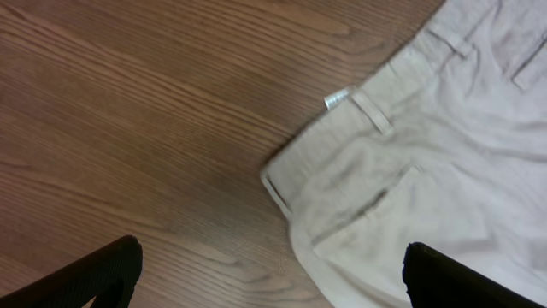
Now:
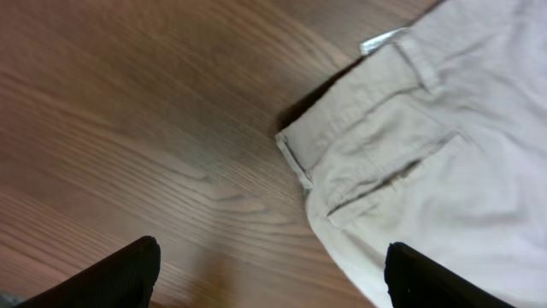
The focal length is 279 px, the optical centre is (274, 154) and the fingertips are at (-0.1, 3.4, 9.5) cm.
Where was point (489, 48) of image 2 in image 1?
[422, 97]
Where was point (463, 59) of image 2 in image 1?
[405, 107]
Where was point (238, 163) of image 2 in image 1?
[263, 247]
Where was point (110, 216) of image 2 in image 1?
[157, 305]
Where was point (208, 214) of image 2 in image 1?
[242, 296]
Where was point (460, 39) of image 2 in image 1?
[400, 93]
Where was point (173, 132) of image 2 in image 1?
[208, 226]
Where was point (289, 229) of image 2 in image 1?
[314, 304]
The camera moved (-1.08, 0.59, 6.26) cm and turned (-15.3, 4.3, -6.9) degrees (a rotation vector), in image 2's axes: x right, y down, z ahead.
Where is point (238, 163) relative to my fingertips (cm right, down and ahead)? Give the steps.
In image 1: (263, 247)
Lens distortion: small
Without the rotation = (263, 247) rotated by (15.3, -4.3, 6.9) degrees = (237, 167)
Parallax in y = 167 - 163 = 4 px, too small to triangulate
Depth ~ 26.7 cm
Right of the camera = (x - centre x) * depth / focal length = (238 - 274) * 26.7 / 279 = -3.4 cm
Down from the camera = (y - centre y) * depth / focal length = (163 - 154) * 26.7 / 279 = 0.9 cm
From the fingertips = (right, down, depth) - fingertips = (-3.4, 0.9, 26.7) - (-0.1, 3.4, 9.5) = (-3.3, -2.5, 17.2) cm
Would the fingertips close on that exact spot? no
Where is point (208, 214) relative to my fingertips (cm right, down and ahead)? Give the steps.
In image 1: (242, 296)
Lens distortion: small
Without the rotation = (242, 296) rotated by (15.3, -4.3, 6.9) degrees = (213, 207)
Parallax in y = 207 - 214 = -7 px, too small to triangulate
Depth ~ 28.6 cm
Right of the camera = (x - centre x) * depth / focal length = (208 - 274) * 28.6 / 279 = -6.8 cm
Down from the camera = (y - centre y) * depth / focal length = (214 - 154) * 28.6 / 279 = 6.2 cm
From the fingertips = (right, down, depth) - fingertips = (-6.8, 6.2, 28.6) - (-0.1, 3.4, 9.5) = (-6.7, 2.8, 19.1) cm
Would the fingertips close on that exact spot? no
